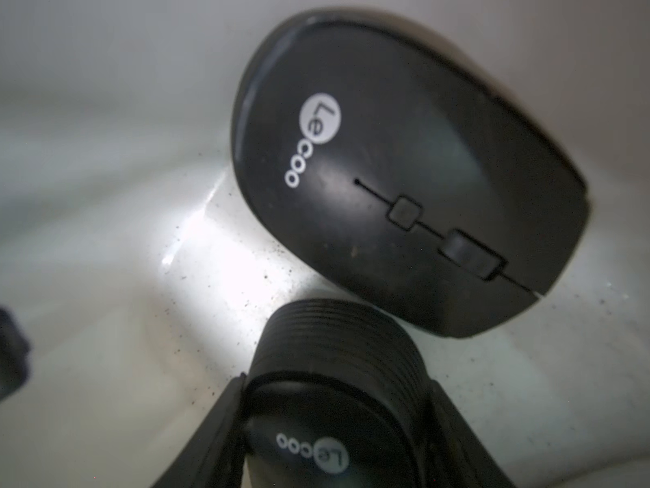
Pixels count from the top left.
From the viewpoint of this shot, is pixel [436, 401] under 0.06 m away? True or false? False.
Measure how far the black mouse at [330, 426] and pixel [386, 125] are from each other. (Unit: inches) 2.7 in.
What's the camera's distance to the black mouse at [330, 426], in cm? 6.7 cm.
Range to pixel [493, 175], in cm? 6.2 cm.
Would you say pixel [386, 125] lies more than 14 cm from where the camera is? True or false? False.
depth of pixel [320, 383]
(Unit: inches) 2.6 in.
